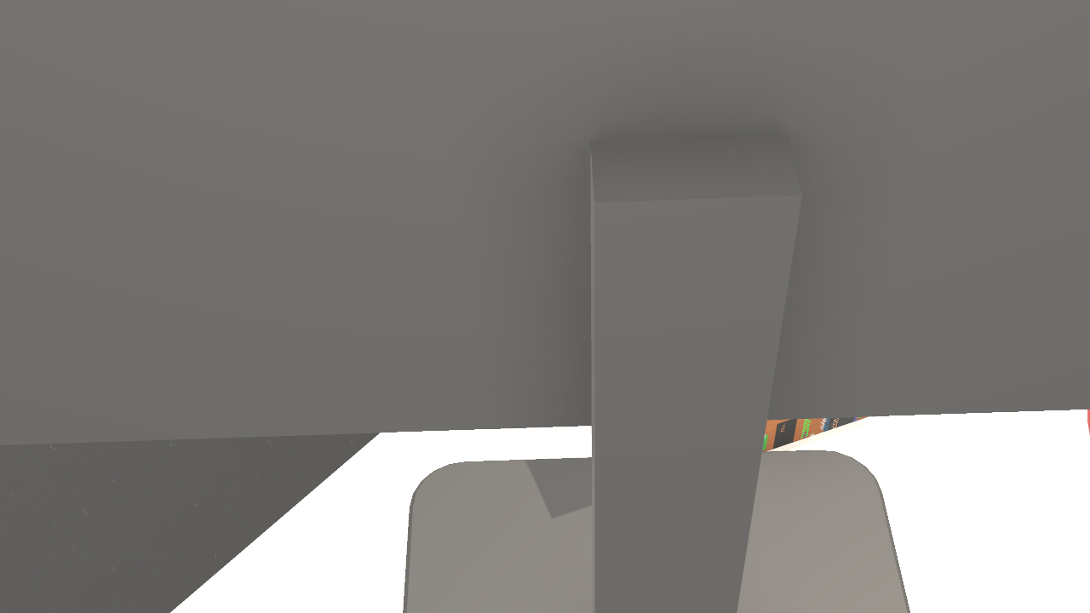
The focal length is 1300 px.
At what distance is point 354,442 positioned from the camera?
1070mm

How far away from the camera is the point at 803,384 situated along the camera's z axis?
0.444 meters

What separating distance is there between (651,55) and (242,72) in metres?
0.108

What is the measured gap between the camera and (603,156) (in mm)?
357

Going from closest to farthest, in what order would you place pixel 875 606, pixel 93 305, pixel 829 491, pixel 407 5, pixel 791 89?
pixel 407 5 → pixel 791 89 → pixel 93 305 → pixel 875 606 → pixel 829 491

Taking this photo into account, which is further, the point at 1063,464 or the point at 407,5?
the point at 1063,464

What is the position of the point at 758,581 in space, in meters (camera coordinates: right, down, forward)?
(0.094, 0.121, 0.572)

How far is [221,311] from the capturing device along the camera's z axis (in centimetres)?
41.2

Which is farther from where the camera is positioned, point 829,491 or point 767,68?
point 829,491

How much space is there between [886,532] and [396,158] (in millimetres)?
328

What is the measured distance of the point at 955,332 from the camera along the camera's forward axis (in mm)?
426

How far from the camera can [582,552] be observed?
585mm

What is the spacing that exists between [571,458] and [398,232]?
0.846 ft

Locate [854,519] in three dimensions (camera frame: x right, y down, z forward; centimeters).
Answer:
(14.1, 9.7, 59.2)

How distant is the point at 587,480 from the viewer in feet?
2.005

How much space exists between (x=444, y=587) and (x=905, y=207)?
28.7cm

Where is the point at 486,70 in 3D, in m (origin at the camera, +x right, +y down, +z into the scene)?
(-0.015, -0.063, 0.345)

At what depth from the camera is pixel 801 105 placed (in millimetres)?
355

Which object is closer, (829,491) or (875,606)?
(875,606)

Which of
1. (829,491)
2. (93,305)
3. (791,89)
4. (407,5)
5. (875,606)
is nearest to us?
(407,5)

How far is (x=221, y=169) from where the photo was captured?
0.369 metres

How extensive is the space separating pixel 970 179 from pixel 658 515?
15.8 centimetres

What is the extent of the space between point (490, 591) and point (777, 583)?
12.6 centimetres
